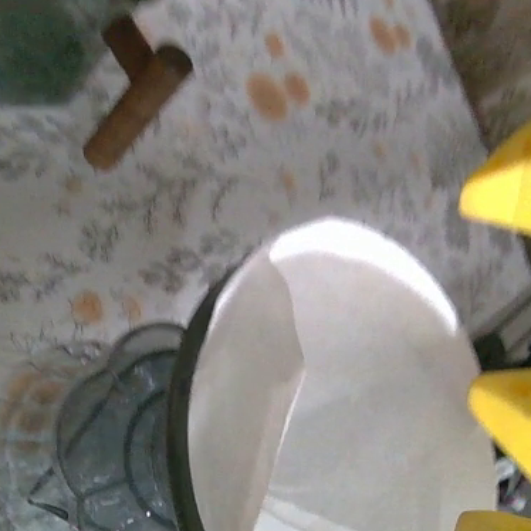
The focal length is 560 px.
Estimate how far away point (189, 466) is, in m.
0.11
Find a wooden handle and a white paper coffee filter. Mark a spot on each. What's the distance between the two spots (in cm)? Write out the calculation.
Wooden handle: at (166, 70), depth ~ 23.9 cm
White paper coffee filter: at (340, 453), depth ~ 16.3 cm
Gap in the image plane ~ 16.1 cm
Depth gap = 23.9 - 16.3 = 7.6 cm
Straight-line distance = sqrt(gap in the image plane**2 + depth gap**2) = sqrt(16.1**2 + 7.6**2) = 17.8 cm
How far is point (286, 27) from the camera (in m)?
0.46
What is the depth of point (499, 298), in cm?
58.8
